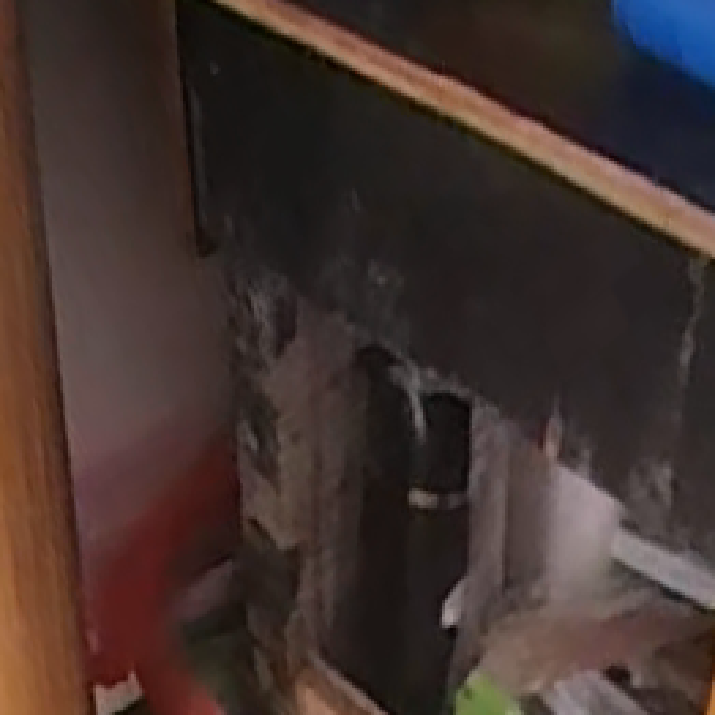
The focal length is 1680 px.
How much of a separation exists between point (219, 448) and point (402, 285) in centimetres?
26.3

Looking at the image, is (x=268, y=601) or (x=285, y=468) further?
(x=268, y=601)

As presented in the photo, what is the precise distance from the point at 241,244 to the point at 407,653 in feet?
0.847

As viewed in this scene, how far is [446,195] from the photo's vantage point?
2.119ft

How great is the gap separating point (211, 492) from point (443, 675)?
0.162 metres

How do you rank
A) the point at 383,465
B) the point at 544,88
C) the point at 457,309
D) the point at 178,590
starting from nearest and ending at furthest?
the point at 544,88 → the point at 457,309 → the point at 383,465 → the point at 178,590

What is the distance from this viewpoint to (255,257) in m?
0.797

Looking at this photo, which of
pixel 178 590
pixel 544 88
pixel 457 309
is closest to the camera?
pixel 544 88

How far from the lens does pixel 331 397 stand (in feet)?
2.783

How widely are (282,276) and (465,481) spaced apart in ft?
0.435

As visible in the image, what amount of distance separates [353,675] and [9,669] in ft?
0.703

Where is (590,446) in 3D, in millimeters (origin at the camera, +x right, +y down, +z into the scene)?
(88, 34, 643)

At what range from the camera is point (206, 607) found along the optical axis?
3.224 ft

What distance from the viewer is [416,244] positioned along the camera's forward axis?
0.673 meters

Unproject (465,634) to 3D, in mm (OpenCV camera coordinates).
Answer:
(56, 145, 874)

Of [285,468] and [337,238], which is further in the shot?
[285,468]

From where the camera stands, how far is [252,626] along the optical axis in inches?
39.32

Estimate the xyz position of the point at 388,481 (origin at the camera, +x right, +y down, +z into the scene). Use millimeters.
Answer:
(16, 65, 873)

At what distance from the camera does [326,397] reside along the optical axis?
2.786ft

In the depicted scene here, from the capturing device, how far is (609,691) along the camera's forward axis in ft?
2.627

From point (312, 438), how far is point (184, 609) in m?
0.164

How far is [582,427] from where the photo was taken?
25.71 inches

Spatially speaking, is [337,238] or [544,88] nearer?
[544,88]
